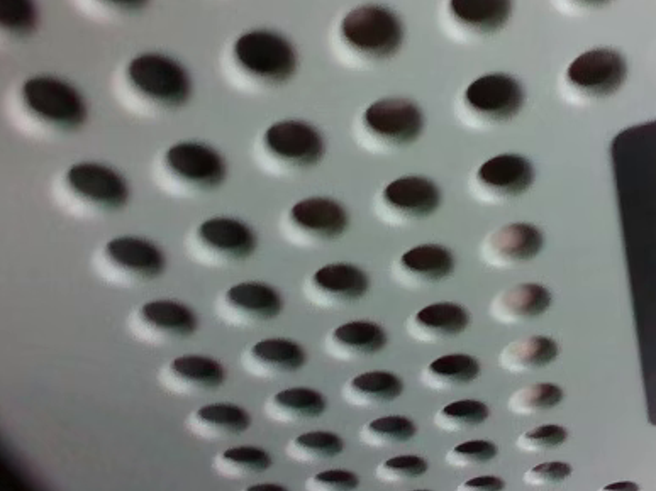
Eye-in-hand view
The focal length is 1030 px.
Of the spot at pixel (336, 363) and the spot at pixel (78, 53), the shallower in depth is the spot at pixel (78, 53).
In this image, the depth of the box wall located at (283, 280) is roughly 11.5 centimeters.
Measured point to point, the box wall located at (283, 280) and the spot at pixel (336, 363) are 1.6 centimeters apart.
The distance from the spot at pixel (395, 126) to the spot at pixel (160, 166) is 2.4 centimeters.
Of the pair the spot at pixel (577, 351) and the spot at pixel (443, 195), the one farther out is the spot at pixel (577, 351).
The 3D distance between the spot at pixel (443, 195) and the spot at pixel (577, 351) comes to 3.4 centimeters.
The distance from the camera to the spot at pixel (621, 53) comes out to 9.8 centimeters.
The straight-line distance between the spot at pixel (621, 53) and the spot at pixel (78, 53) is 5.0 centimeters.
